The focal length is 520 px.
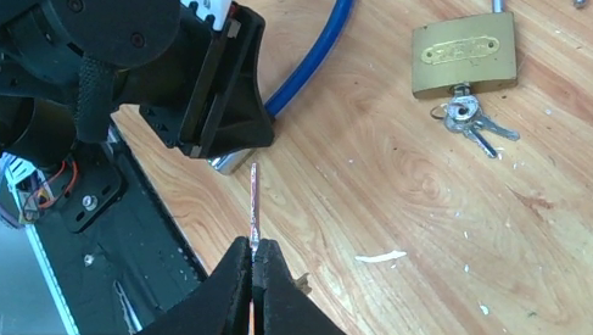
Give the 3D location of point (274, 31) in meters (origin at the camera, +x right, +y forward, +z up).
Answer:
(-0.019, 0.449, 0.116)

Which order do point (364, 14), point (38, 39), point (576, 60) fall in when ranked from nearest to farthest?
point (38, 39)
point (576, 60)
point (364, 14)

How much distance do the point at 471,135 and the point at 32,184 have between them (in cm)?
41.4

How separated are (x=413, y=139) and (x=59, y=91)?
0.23 metres

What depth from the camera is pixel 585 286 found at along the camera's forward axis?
29.4 centimetres

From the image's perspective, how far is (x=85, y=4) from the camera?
7.67 inches

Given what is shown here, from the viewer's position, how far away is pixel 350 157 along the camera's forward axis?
15.01 inches

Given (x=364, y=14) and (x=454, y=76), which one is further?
(x=364, y=14)

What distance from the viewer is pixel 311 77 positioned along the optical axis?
0.42 meters

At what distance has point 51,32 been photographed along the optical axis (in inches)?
7.95

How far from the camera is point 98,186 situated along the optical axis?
466mm

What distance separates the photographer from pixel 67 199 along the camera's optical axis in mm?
478

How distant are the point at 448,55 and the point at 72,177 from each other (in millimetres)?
344

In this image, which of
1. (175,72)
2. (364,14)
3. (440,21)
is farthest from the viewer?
(364,14)

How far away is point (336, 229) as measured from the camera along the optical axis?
367 mm

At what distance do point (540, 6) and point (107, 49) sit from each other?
0.29 m

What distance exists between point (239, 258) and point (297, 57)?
32.5 cm

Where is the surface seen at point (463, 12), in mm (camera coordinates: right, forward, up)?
(119, 381, 110)

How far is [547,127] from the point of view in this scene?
0.33 meters

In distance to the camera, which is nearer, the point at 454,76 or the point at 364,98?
the point at 454,76

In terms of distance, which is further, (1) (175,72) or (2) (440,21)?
(2) (440,21)

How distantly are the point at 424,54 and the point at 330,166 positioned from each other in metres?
0.10

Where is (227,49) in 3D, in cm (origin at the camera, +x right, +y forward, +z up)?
(-4.2, 31.7, 7.1)
